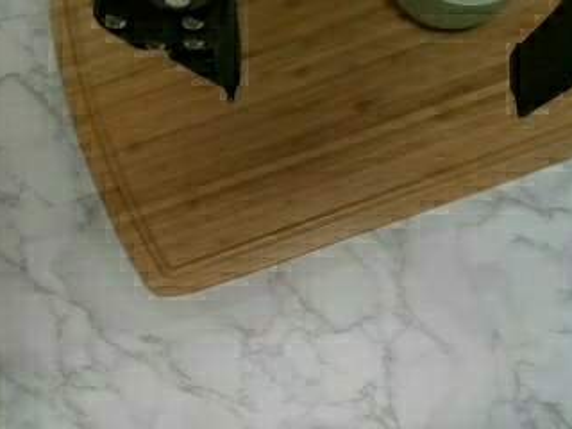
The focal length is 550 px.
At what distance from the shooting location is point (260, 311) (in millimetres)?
441

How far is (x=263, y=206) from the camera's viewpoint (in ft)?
1.420

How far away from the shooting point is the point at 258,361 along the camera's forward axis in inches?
17.17

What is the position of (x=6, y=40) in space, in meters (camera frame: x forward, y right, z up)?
(0.469, -0.242, 0.151)

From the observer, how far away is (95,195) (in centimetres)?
45.3

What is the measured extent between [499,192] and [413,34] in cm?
14.3

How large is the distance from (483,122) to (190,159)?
0.762 ft

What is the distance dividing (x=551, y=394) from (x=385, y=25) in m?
0.312

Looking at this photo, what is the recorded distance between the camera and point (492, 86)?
1.443 ft

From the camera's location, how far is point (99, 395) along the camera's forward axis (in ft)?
1.422

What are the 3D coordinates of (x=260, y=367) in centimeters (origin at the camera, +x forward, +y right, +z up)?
(43.5, -2.0, -12.0)

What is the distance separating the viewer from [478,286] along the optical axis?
44.1cm

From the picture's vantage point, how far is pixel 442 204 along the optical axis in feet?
1.472

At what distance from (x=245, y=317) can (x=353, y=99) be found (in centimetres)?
19.4

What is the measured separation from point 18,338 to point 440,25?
1.360ft

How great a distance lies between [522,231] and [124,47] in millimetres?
353

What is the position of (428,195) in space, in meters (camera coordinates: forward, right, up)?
(0.438, 0.111, 0.015)

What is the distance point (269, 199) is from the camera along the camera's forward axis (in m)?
0.433
